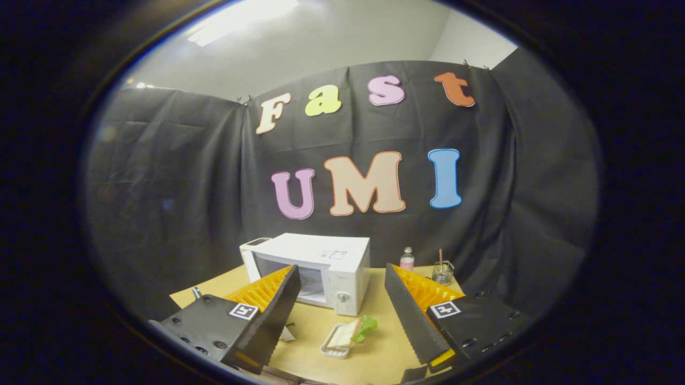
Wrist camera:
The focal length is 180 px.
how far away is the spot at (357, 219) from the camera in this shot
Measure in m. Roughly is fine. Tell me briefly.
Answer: 0.82 m from the camera.
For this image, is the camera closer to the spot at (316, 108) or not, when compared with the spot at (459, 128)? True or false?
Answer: False.
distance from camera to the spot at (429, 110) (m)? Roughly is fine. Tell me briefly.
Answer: 0.66 m.
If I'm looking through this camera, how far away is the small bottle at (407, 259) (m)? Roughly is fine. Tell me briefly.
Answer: 0.62 m or so.
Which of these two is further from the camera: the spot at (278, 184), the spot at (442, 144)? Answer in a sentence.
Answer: The spot at (278, 184) is deeper.
